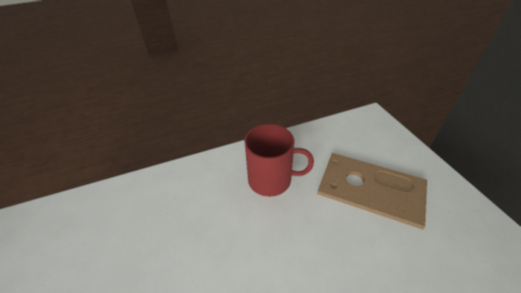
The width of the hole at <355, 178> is 3.4 cm.
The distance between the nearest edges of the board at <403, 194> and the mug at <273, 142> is 3.2 cm.
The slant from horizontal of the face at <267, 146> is 90 deg.
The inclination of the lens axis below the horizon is 45 deg.
